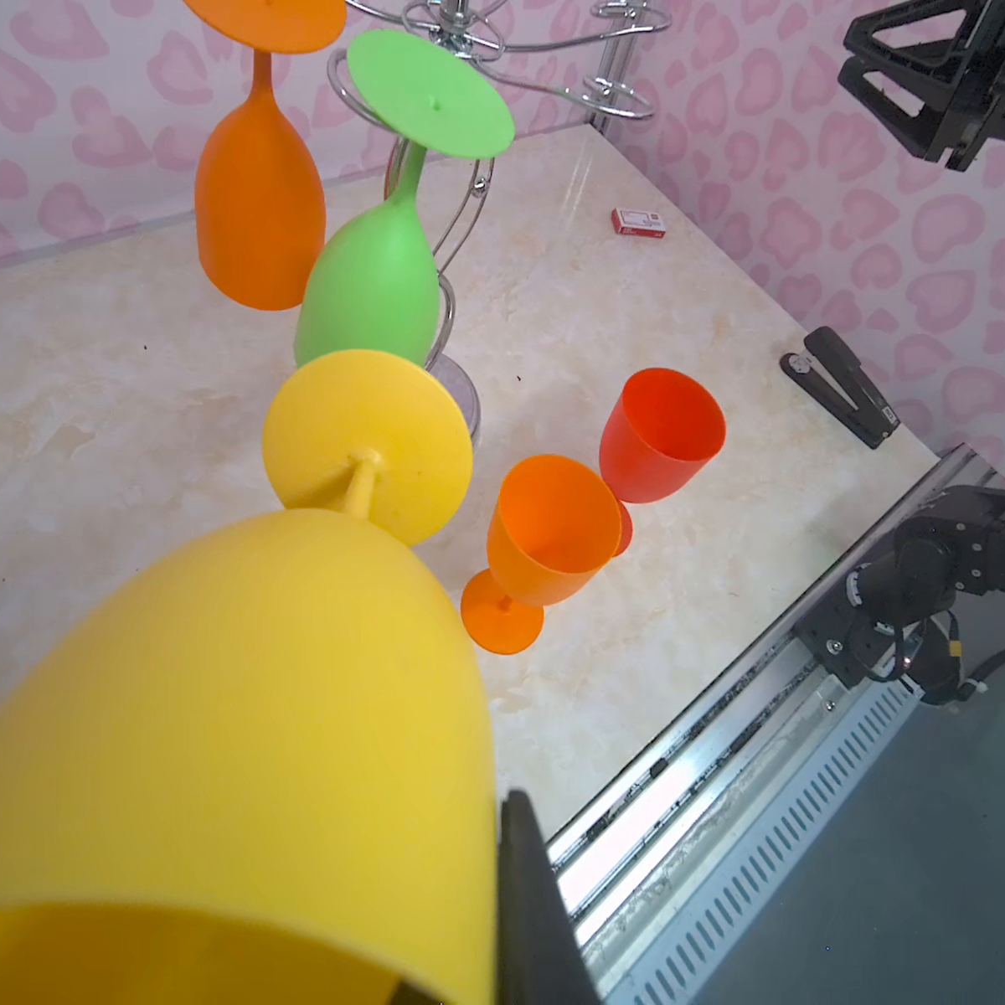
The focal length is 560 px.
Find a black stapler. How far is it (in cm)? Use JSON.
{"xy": [866, 413], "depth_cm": 67.9}
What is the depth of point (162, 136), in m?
0.604
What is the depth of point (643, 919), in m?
0.407
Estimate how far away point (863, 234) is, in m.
0.732
